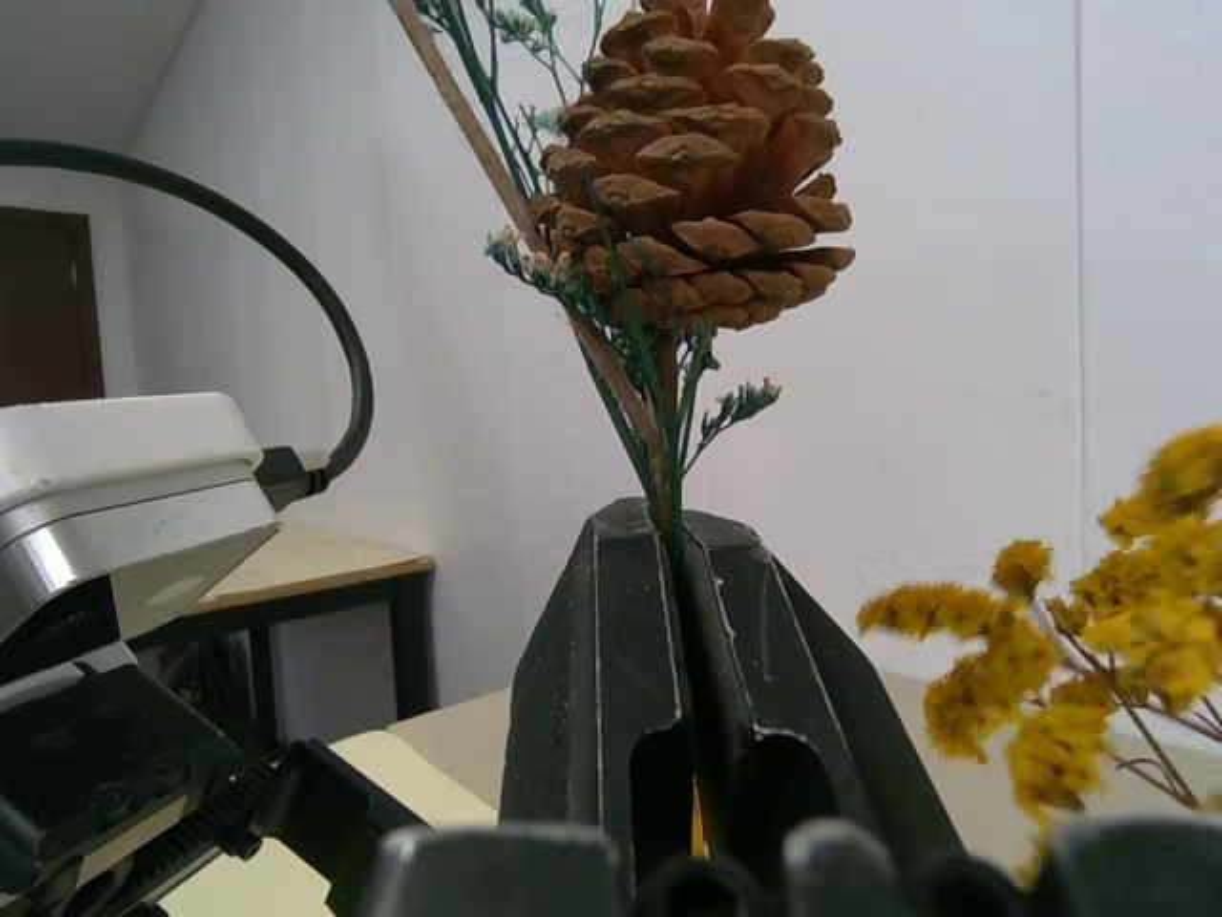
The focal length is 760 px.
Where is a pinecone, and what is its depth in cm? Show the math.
Position in the image: (697, 128)
Edges: (545, 168), (830, 160)
Apparent size = √((830 − 545)² + (168 − 160)²) = 285 px
True size ≈ 3.6 cm
Distance from the camera = focal length × true size / apparent size = 760 × 3.6 / 285 = 9.6 cm
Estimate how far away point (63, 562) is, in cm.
9.9
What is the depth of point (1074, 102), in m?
0.56
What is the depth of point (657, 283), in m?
0.09
